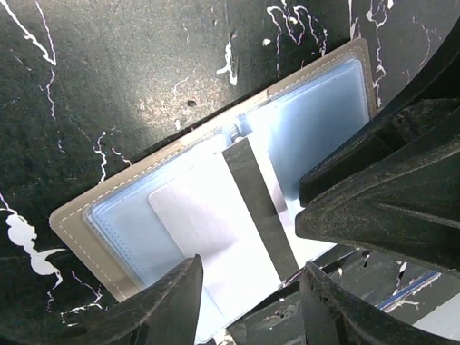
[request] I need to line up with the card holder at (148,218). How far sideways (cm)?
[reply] 4 cm to the left.
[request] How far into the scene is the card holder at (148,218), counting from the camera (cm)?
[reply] ~15 cm.
